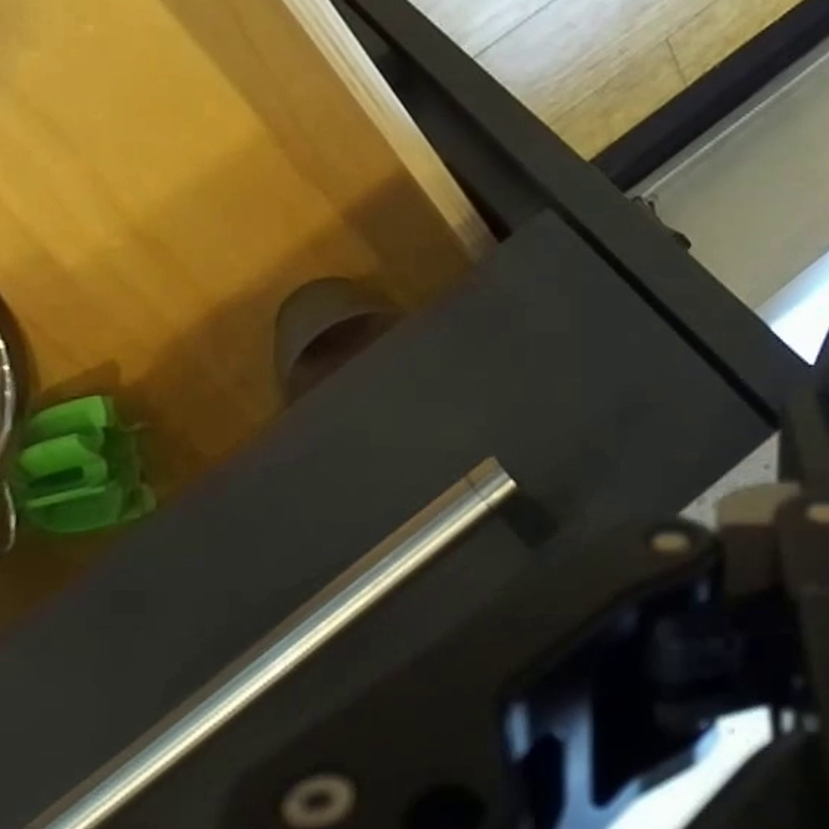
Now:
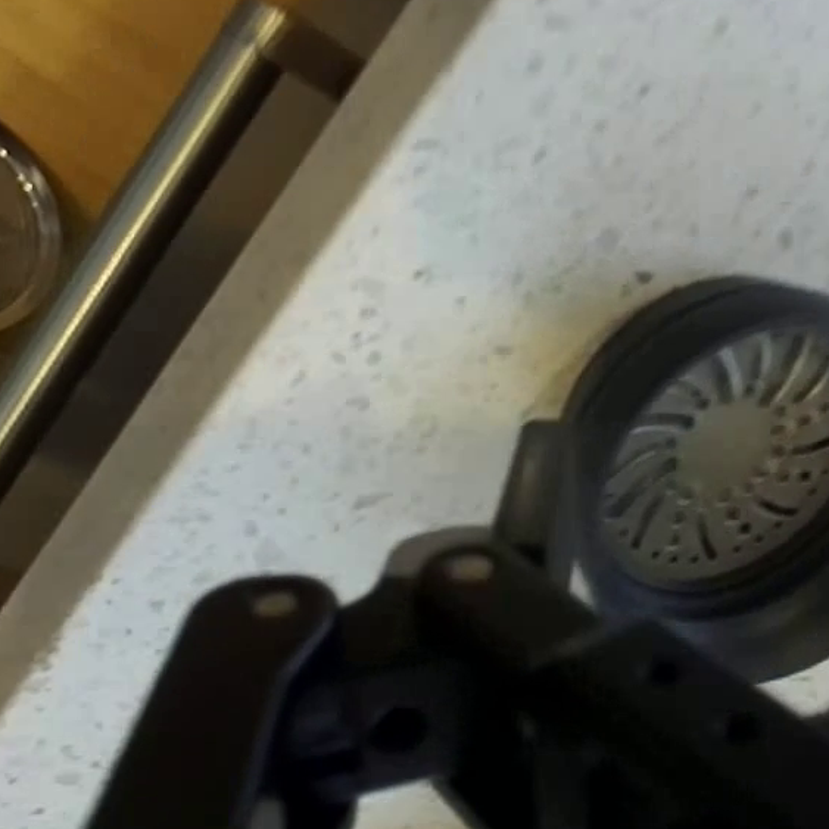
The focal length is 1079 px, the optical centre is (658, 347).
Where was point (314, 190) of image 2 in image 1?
hidden
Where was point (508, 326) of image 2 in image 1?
hidden
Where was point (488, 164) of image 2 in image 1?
hidden
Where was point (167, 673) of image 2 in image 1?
on the gripper
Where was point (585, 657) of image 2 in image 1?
on the gripper
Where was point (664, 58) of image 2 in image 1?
hidden
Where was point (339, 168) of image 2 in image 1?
hidden
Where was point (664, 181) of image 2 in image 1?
hidden
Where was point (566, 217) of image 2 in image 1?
hidden
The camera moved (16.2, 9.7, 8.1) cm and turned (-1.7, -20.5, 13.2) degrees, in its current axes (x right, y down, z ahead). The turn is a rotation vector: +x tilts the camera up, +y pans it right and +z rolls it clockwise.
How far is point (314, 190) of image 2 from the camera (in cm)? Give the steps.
Match in image 1: hidden, so can't triangulate
Estimated depth ≈ 20.0 cm
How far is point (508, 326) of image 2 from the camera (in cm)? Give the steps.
Match in image 1: hidden, so can't triangulate
Estimated depth ≈ 21.0 cm
